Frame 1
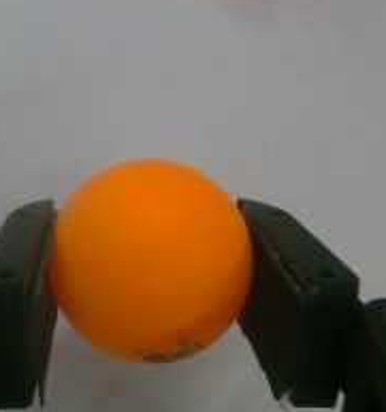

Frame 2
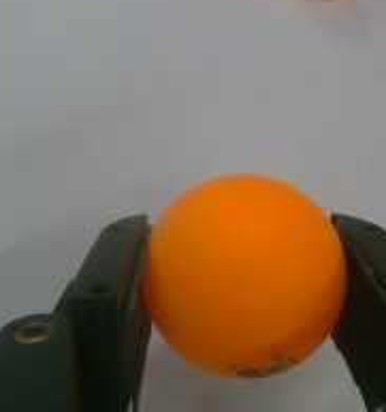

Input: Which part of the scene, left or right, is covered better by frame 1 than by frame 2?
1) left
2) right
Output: 2)
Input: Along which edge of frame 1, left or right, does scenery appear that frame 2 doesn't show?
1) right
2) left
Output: 1)
